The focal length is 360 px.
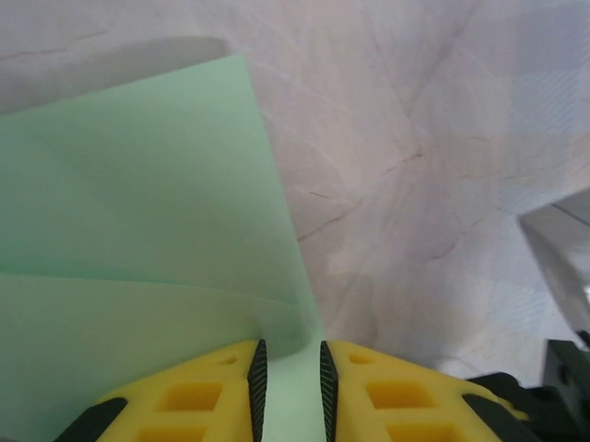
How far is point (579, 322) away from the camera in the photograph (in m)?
0.099

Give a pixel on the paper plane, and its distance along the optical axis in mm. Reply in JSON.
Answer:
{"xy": [138, 212], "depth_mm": 70}

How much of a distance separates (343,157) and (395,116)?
28mm

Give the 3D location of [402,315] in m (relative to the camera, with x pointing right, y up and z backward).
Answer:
(0.045, -0.037, -0.144)

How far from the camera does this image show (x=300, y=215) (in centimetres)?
9.8

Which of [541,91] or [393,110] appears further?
[541,91]

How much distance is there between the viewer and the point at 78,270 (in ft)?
0.211

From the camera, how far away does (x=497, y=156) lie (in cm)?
18.1

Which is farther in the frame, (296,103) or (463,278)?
(463,278)

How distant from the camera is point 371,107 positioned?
110 mm

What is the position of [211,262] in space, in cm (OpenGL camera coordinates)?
(-1.8, -0.9, -8.2)

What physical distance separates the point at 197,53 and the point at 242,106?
0.014 m

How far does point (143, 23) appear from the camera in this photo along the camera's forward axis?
64 mm

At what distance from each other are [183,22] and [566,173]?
0.312m

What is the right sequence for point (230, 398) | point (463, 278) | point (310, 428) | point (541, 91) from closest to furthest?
point (230, 398) → point (310, 428) → point (463, 278) → point (541, 91)

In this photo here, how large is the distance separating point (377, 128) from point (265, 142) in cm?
4.4

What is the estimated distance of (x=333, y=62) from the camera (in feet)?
0.317

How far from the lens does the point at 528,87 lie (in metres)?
0.194
